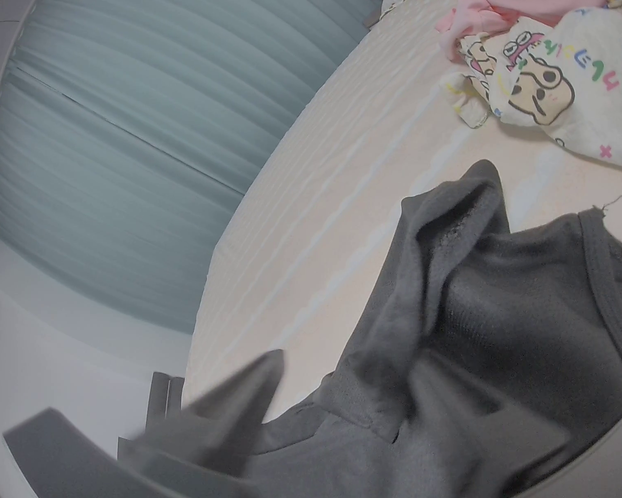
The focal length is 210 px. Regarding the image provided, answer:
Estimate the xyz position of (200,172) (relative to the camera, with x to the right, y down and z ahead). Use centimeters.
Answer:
(-71.5, -47.5, 124.4)

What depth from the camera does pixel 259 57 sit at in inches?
36.43

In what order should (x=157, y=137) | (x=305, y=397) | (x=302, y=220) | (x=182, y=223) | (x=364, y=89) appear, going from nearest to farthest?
(x=305, y=397) → (x=302, y=220) → (x=364, y=89) → (x=157, y=137) → (x=182, y=223)

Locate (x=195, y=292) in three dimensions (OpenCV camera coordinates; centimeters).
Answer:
(-104.4, 38.7, 180.5)

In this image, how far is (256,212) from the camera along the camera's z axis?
2.038 ft

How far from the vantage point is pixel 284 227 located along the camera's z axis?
363mm

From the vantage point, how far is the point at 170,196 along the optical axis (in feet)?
4.208

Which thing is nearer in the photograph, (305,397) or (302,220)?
(305,397)

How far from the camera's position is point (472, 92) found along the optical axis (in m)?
0.106

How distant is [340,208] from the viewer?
23.8 centimetres

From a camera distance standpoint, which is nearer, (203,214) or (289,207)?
(289,207)

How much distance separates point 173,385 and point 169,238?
1298 mm

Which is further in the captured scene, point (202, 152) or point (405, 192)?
point (202, 152)

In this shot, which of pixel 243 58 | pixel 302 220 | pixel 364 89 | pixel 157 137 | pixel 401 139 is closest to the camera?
pixel 401 139

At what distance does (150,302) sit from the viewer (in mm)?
1755

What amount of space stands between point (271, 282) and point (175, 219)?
143.0cm

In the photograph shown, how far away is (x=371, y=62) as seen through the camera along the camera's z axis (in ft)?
1.334

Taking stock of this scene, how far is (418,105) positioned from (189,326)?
2533 millimetres

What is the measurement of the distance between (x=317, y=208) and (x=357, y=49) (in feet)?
2.763

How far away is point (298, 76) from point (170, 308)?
2179 mm

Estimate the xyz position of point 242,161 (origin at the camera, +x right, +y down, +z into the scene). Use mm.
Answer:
(-443, -542, 1263)

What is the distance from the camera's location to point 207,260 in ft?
5.372

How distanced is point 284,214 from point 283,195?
3.09 inches
